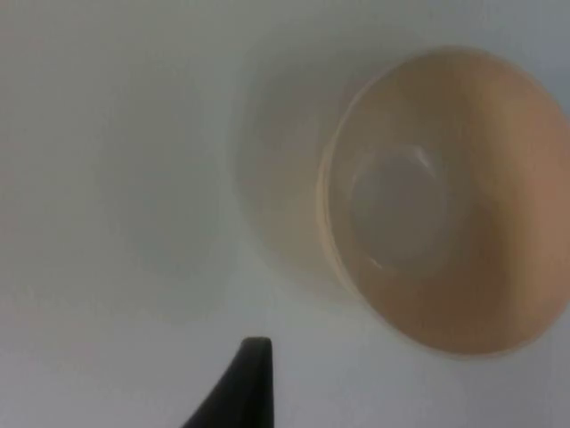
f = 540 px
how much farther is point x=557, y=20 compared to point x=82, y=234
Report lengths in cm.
approximately 9 cm

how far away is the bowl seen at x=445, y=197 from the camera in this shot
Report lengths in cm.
approximately 33 cm

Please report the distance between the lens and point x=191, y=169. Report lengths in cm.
approximately 29 cm

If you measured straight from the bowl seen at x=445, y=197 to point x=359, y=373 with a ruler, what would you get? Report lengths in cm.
approximately 12 cm

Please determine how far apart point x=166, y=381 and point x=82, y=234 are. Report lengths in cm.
approximately 8 cm

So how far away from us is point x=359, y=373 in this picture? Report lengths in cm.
approximately 31 cm

